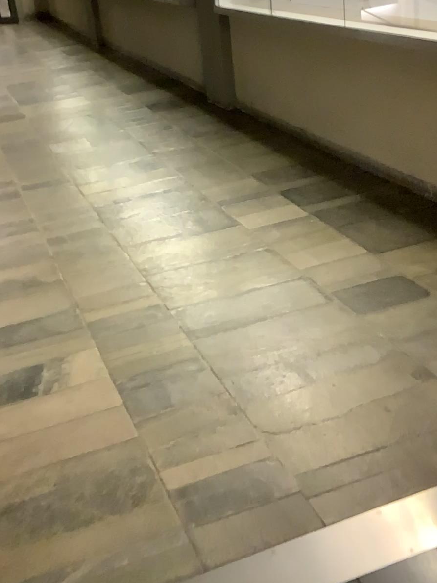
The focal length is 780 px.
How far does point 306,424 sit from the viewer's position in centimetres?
224

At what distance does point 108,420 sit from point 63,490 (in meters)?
0.31

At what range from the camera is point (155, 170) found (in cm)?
460

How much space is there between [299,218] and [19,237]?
1.37 metres

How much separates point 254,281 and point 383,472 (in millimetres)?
1226

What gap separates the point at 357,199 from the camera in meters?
3.89

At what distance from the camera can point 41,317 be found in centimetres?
302

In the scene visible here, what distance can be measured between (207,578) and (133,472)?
44 cm

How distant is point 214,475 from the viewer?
2.08 meters

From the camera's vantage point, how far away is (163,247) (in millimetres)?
3515

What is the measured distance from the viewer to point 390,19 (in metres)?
3.50

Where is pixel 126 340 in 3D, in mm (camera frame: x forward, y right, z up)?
(2798, -328, -170)

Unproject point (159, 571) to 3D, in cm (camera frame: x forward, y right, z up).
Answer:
(181, -13, -62)

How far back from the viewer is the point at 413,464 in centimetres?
205

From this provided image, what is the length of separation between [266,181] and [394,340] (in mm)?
1846

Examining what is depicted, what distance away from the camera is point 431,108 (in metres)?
3.51

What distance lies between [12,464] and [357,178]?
2.60 m

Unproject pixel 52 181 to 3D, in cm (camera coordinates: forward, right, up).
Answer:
(459, -98, 65)
